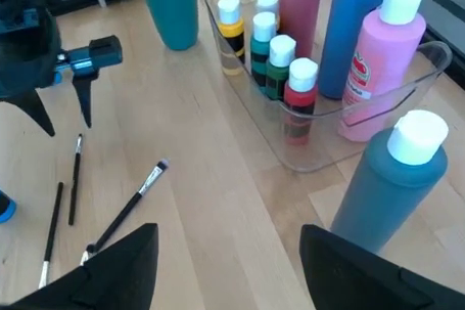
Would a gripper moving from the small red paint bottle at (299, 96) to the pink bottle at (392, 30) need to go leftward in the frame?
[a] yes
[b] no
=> [b] no
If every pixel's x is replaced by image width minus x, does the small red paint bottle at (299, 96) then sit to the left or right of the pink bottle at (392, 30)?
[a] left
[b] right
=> [b] right
